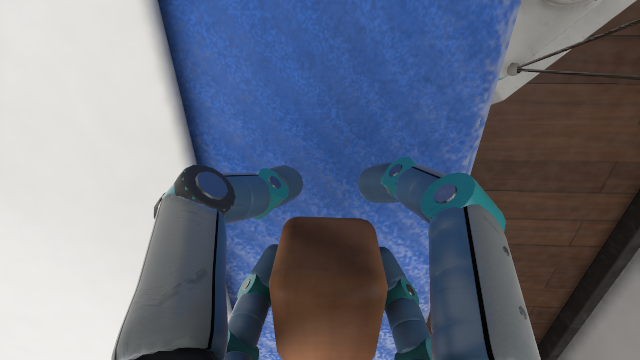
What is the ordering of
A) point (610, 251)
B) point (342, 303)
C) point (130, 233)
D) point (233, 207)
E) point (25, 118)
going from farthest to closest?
point (610, 251) > point (130, 233) > point (25, 118) > point (342, 303) > point (233, 207)

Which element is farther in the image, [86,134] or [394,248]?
[394,248]

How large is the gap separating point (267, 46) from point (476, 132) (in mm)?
135

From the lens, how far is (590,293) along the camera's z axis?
1164 mm

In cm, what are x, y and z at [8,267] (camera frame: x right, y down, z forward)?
(-25.3, 7.1, 21.7)

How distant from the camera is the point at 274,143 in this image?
0.568 ft

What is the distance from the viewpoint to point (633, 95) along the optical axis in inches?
33.14

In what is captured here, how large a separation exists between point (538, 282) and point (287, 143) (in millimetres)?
1562

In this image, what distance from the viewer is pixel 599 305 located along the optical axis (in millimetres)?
1194

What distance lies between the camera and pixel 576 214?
1.056m

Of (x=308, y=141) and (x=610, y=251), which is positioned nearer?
(x=308, y=141)

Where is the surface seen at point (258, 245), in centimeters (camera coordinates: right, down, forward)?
(-4.9, 5.3, 21.5)

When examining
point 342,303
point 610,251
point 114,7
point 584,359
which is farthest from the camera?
point 584,359

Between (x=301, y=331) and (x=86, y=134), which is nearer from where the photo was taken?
(x=301, y=331)

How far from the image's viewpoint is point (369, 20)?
13.9cm

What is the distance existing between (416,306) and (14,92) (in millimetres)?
238

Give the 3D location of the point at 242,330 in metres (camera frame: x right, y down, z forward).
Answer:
(-0.031, 0.060, 0.107)

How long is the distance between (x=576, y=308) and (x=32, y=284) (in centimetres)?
181.0

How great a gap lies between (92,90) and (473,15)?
0.676 ft

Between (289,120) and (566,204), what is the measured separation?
4.307 feet

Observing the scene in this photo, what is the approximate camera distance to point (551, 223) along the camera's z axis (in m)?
1.080

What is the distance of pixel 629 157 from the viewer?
36.90 inches

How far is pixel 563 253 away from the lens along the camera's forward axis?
45.28 inches
